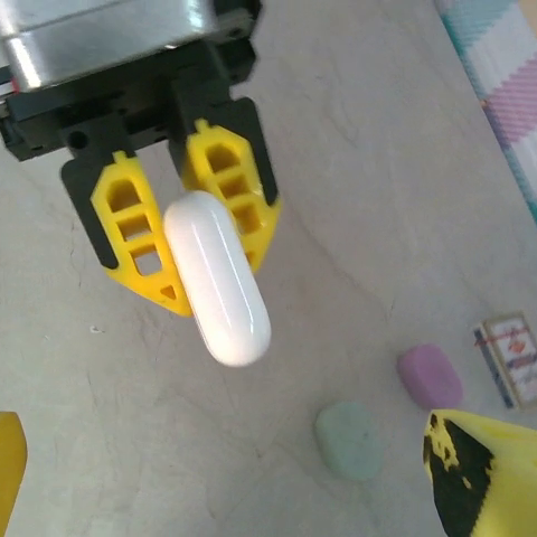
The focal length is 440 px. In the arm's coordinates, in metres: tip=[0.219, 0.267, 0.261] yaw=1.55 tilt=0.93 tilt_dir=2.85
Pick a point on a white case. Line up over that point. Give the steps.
White case: at (217, 280)
Spot straight below the gripper: (103, 460)
Error right in the picture ≈ 0.006 m
Error up in the picture ≈ 0.045 m
Picture right, in the arm's axes = (cos(yaw), sin(yaw)) = (cos(1.55), sin(1.55)) = (0.021, 1.000)
Picture up, in the arm's axes = (-sin(yaw), cos(yaw)) = (-1.000, 0.021)
Move = error right · picture right + error up · picture up = 0.006 · (0.021, 1.000) + 0.045 · (-1.000, 0.021) = (-0.045, 0.007) m
Target = tip + move = (0.219, 0.267) + (-0.045, 0.007) = (0.174, 0.274) m
Length of the move = √((-0.045)² + 0.007²) = 0.046 m
Lined up before moving (within 0.02 m)? 0.046 ≥ 0.02, so no
